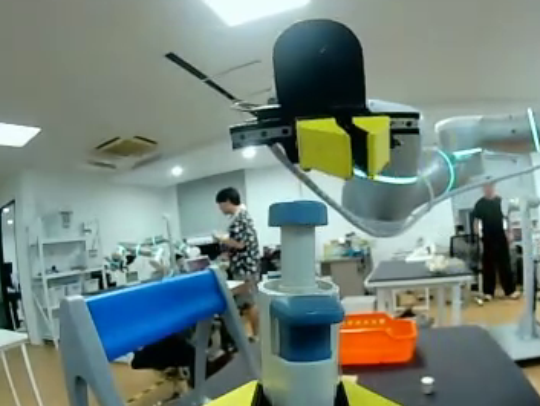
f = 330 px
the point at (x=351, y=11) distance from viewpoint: 2049 mm
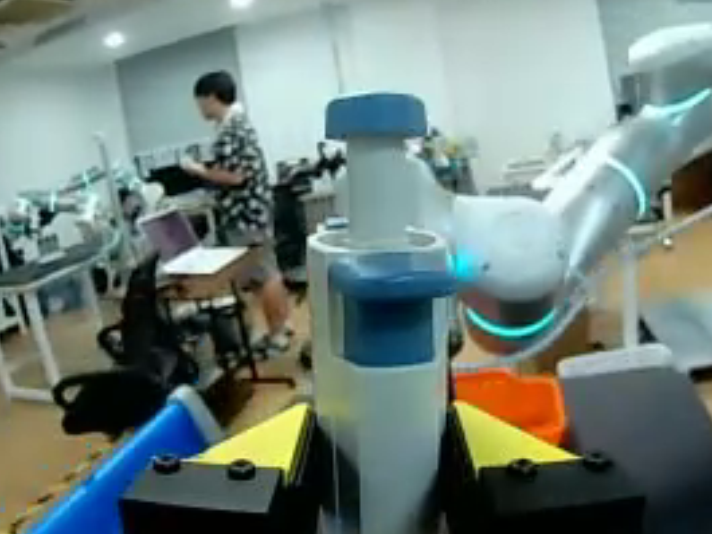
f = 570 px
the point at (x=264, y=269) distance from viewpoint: 3222 mm
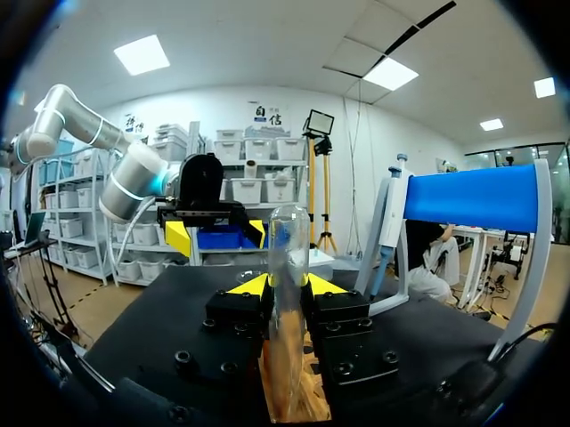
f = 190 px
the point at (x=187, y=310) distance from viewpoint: 323 mm
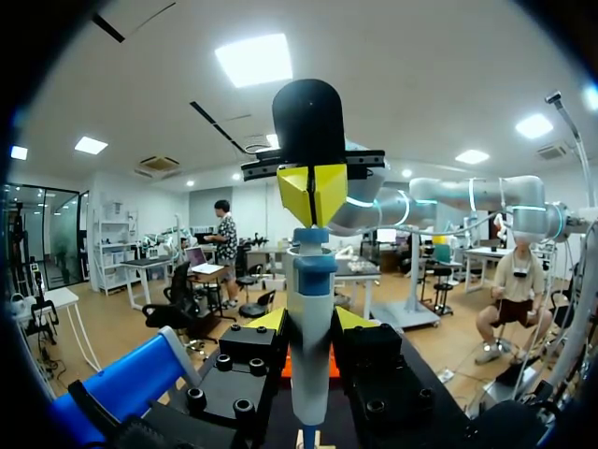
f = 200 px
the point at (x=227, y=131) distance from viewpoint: 2448 mm
